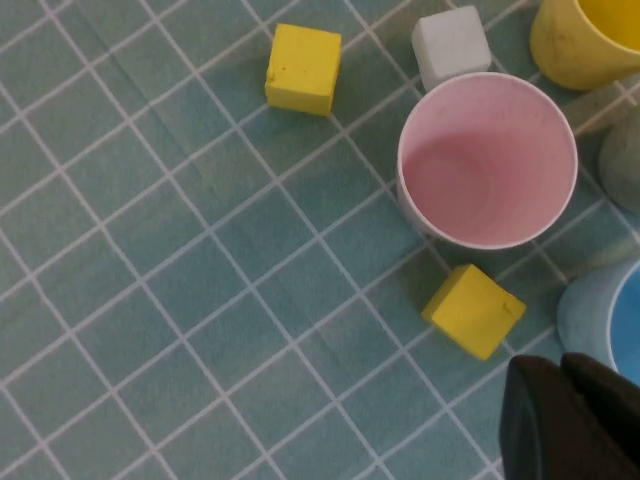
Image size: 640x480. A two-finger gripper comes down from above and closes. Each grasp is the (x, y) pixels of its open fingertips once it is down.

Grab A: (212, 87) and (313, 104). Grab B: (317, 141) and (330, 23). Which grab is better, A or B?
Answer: B

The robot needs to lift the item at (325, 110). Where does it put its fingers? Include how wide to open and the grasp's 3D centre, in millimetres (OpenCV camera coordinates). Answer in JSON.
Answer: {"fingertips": [[255, 69], [356, 88]], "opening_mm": 58, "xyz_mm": [-10, -95, 348]}

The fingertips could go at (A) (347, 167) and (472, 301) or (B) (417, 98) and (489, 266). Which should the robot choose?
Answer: B

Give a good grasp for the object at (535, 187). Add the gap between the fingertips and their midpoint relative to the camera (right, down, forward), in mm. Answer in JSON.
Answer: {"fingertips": [[410, 106], [541, 237]], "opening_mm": 90, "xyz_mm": [74, -37, 297]}

